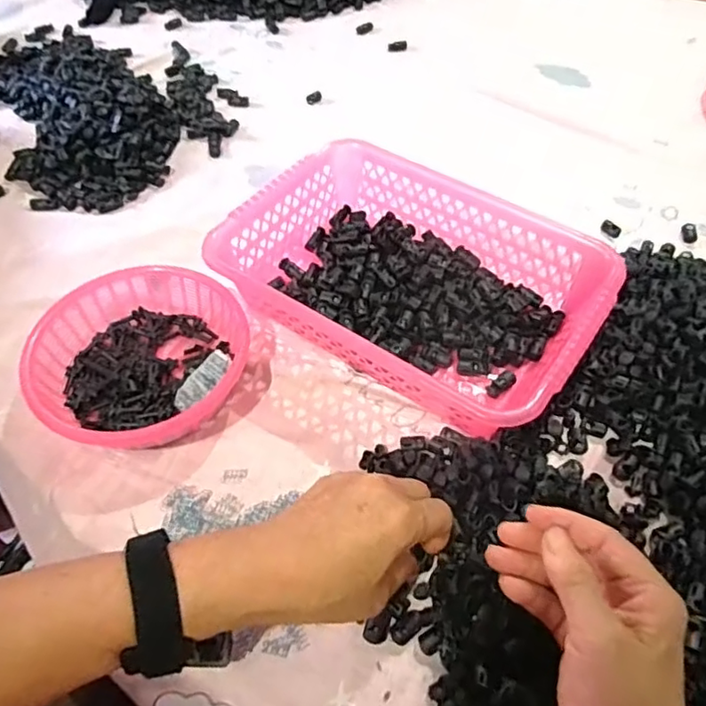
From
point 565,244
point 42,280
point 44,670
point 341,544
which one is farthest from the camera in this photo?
point 42,280

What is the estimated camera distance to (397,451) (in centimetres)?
45.8

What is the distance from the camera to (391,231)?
592mm

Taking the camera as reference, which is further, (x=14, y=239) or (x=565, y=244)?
(x=14, y=239)

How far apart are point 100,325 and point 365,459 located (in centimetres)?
26.8

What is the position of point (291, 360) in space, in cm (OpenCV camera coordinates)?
(-5.3, 0.6, 50.8)

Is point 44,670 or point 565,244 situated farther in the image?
point 565,244

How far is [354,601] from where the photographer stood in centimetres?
32.4

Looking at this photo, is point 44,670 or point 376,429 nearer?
point 44,670

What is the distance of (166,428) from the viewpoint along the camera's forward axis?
42.9 cm

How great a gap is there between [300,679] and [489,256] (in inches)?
15.25

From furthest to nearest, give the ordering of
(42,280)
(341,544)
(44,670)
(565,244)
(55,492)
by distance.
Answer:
(42,280), (565,244), (55,492), (341,544), (44,670)

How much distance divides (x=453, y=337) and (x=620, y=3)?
775 mm

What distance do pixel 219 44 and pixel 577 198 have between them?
0.554m

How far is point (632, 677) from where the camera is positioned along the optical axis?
0.274 metres

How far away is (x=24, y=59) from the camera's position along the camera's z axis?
795 millimetres

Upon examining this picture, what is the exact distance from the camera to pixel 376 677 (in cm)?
37.2

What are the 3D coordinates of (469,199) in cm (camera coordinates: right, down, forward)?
(10.8, -14.2, 55.4)

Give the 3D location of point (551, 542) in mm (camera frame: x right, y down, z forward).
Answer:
(106, 101, 318)

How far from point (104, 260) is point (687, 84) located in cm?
76.9

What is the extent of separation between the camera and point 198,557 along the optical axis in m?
0.307

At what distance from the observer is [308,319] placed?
1.623ft

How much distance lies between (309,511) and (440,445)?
0.154 meters
